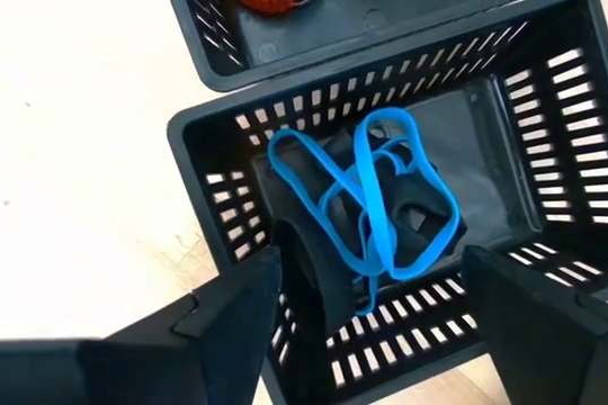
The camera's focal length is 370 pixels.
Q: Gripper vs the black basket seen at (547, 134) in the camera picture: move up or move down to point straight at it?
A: Up
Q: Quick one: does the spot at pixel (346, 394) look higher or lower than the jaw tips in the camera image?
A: Lower
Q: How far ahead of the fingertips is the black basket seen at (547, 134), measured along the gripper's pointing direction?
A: 6.7 centimetres
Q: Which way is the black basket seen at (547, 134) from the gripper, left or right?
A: Right
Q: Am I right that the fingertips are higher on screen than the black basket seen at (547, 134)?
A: No
